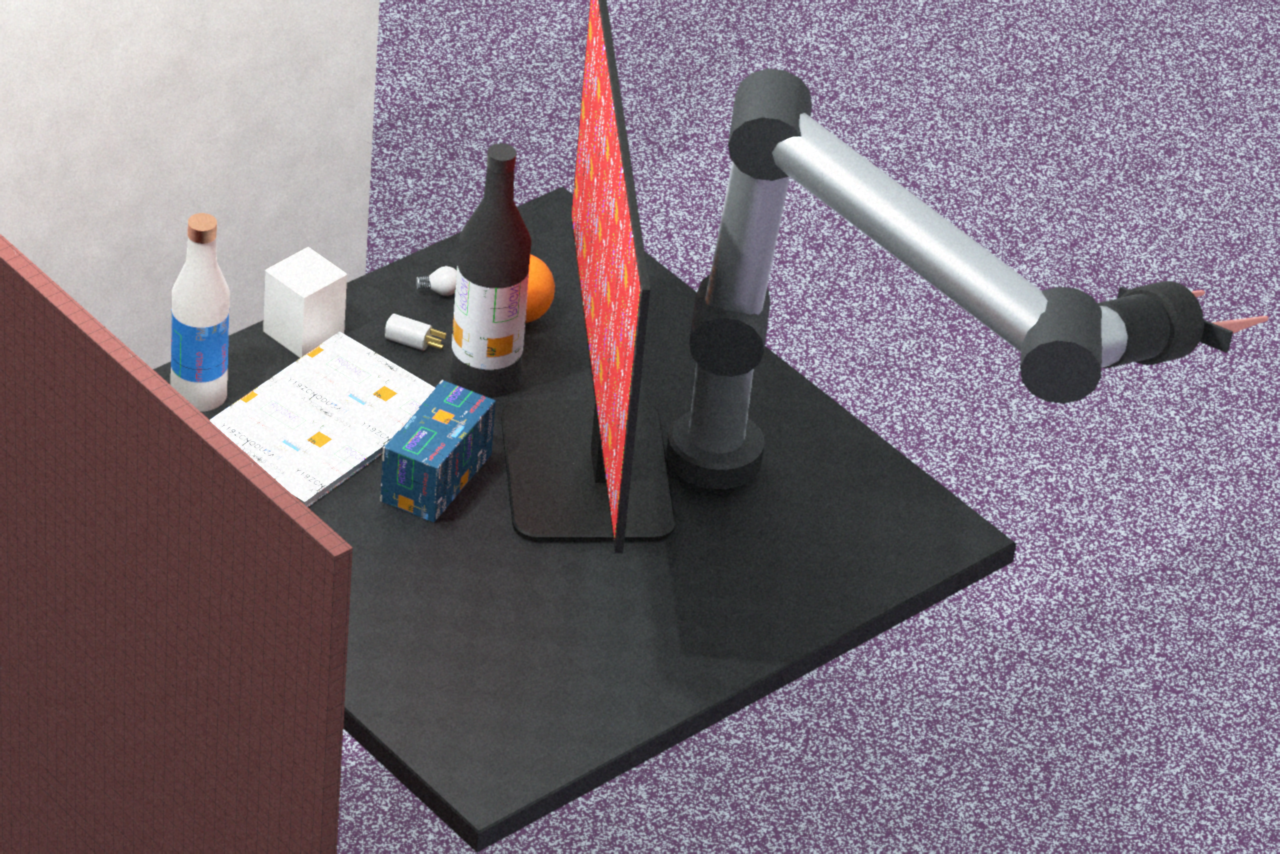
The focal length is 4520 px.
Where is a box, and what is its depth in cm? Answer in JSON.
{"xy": [437, 451], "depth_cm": 465.9}
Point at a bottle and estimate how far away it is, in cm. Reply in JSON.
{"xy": [200, 320], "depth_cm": 471.3}
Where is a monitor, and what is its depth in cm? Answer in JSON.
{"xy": [596, 436], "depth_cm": 472.6}
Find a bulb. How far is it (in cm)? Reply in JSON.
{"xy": [439, 281], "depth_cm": 495.6}
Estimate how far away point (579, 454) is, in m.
4.774
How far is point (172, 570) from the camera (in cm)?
418.4
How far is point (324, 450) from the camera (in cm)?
474.4
